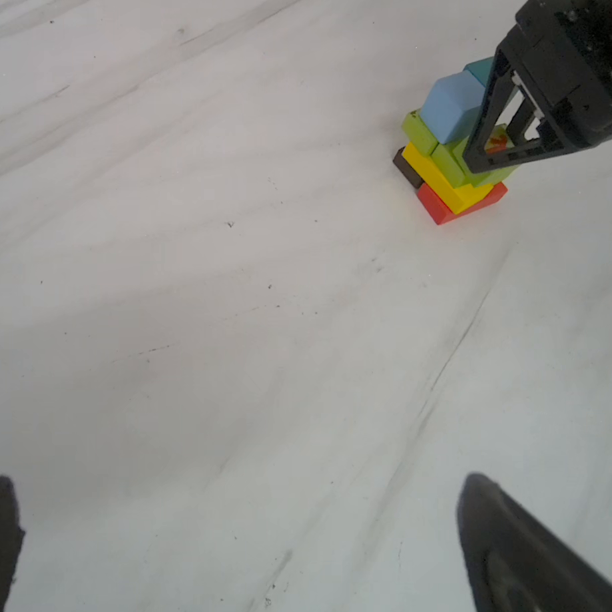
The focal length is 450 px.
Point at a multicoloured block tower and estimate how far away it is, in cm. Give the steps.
Pixel: (453, 190)
Edge pixels: (437, 81), (462, 214)
Apparent size = sqrt((462 - 437)**2 + (214 - 81)**2) = 135 px
Physical size ~ 8.8 cm
Distance from the camera = focal length * physical size / apparent size = 450 * 8.8 / 135 = 29.3 cm
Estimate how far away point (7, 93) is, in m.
0.362
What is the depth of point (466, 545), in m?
0.093
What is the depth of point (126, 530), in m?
0.230
